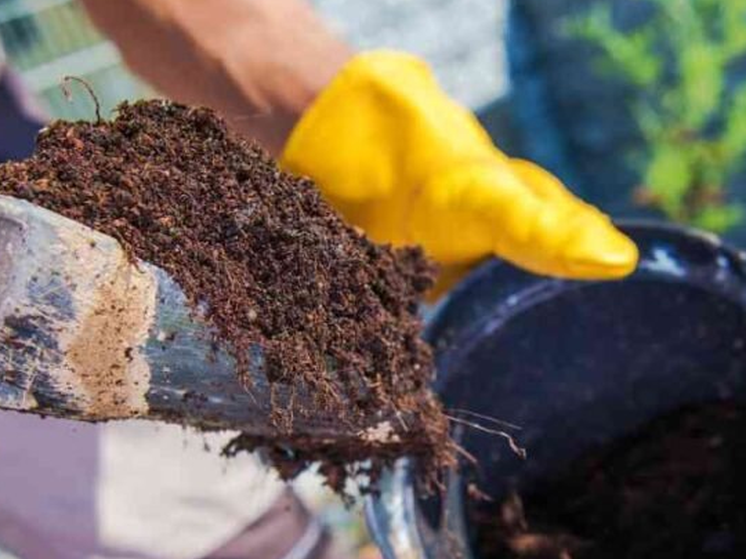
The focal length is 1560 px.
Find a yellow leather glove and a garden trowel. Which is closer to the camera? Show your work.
Yellow leather glove: pixel (444, 178), depth ≈ 74.2 cm
Garden trowel: pixel (79, 329), depth ≈ 58.4 cm
Depths: 58.4 < 74.2
Closer to the camera: garden trowel
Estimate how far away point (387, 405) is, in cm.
64.7
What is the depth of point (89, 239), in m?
0.58
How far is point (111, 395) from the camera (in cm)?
60.5
